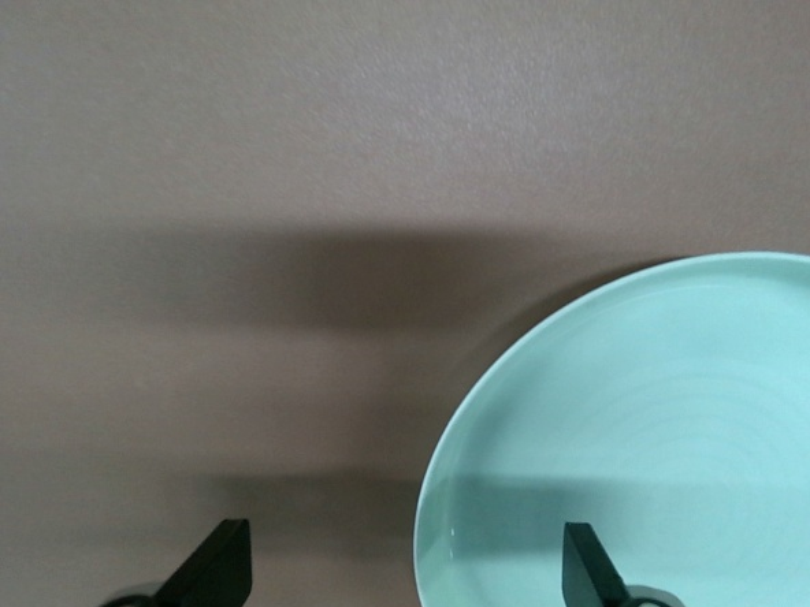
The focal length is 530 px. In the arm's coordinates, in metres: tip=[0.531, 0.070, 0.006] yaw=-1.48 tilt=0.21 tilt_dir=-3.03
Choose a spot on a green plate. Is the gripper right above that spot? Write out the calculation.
Green plate: pixel (688, 410)
Going straight down, the gripper lands at: (408, 534)
Offset right in the picture ≈ 0.088 m
Offset up in the picture ≈ 0.034 m
Picture right, in the arm's axes = (cos(yaw), sin(yaw)) = (cos(-1.48), sin(-1.48)) = (0.091, -0.996)
Picture up, in the arm's axes = (-sin(yaw), cos(yaw)) = (0.996, 0.091)
Move = offset right × picture right + offset up × picture up = 0.088 × (0.091, -0.996) + 0.034 × (0.996, 0.091) = (0.042, -0.085) m
New position = tip + move = (0.531, 0.070) + (0.042, -0.085) = (0.573, -0.015) m
Length of the move = √(0.042² + (-0.085)²) = 0.095 m
Lined up (within 0.02 m)? 0.095 ≥ 0.02, so no
